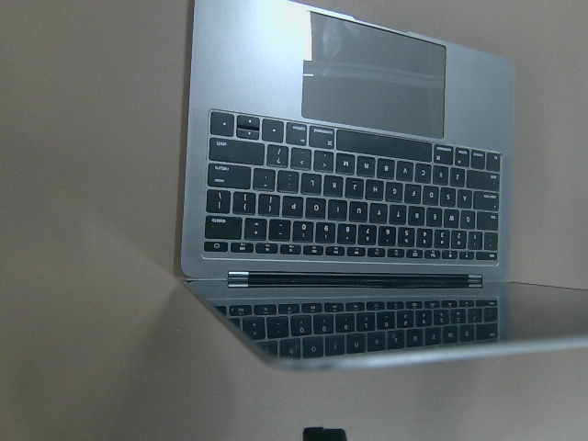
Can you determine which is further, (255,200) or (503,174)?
(503,174)

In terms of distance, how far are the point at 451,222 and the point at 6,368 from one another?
358 millimetres

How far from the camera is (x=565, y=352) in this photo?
45.3 centimetres

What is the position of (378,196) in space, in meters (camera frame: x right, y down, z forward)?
(0.071, -0.023, 0.359)

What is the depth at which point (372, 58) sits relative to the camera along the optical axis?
35.9 centimetres

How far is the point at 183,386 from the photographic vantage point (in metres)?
0.310

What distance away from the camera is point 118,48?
29.4 centimetres

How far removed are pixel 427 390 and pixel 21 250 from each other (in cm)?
34.5

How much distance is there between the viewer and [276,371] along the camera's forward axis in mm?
336

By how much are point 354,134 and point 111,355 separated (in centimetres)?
24.6

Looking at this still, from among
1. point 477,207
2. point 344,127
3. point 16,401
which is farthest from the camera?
point 477,207

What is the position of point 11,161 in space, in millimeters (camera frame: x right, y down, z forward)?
(-180, -39, 271)

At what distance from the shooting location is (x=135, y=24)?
29.8cm

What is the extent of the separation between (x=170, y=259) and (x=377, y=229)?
0.553 ft

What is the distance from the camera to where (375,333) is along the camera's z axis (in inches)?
8.26

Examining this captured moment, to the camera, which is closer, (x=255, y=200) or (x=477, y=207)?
(x=255, y=200)

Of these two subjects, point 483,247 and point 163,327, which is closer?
point 163,327

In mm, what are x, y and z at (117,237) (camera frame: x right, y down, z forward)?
(-122, 10, 294)

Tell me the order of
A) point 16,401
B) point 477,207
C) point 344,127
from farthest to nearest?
point 477,207, point 344,127, point 16,401

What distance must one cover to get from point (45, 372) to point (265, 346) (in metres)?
0.189

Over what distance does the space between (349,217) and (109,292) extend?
0.188 meters

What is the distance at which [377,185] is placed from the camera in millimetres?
359

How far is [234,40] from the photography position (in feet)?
1.039
